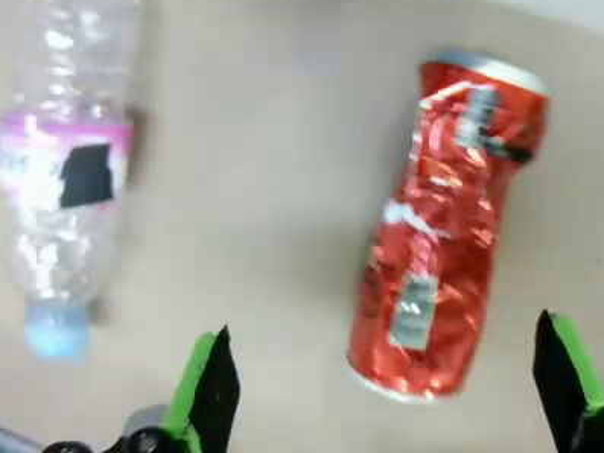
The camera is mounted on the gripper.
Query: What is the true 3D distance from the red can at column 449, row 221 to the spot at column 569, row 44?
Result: That's roughly 100 mm.
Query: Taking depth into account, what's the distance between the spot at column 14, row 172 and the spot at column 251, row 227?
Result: Approximately 108 mm.
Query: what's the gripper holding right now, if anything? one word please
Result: nothing
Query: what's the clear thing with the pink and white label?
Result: it's a plastic bottle with a light blue cap.
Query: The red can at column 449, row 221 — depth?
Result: About 186 mm.
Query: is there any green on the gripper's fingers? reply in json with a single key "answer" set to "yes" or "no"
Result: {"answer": "yes"}
